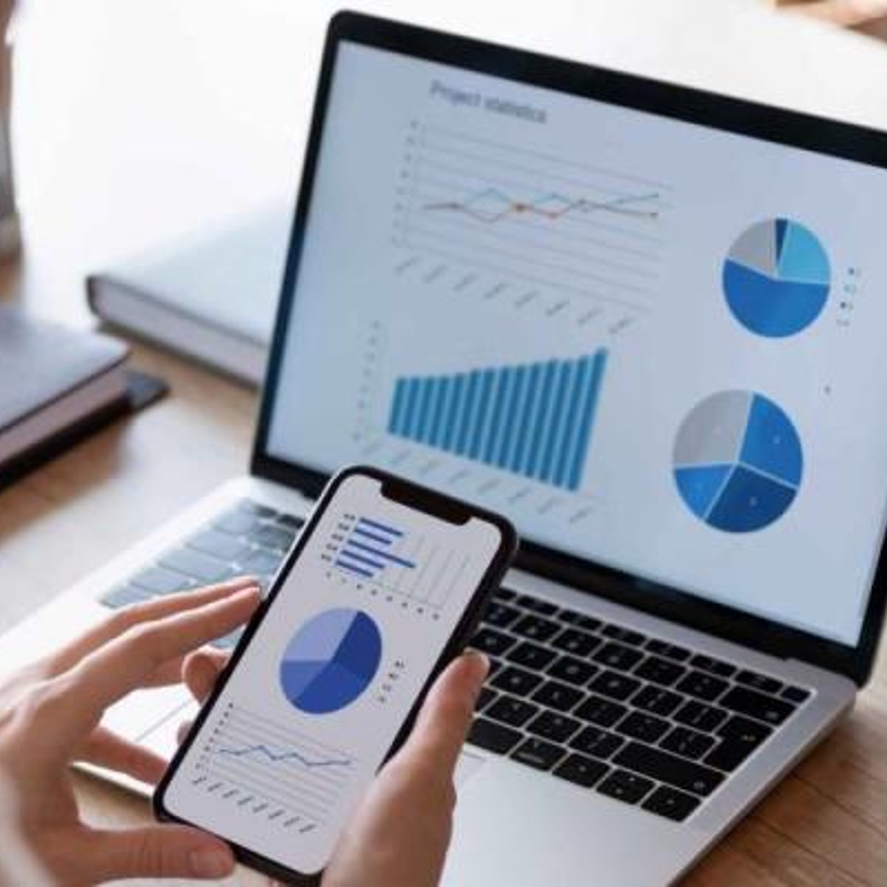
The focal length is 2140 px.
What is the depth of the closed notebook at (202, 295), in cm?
127.4
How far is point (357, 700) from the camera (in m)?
0.89
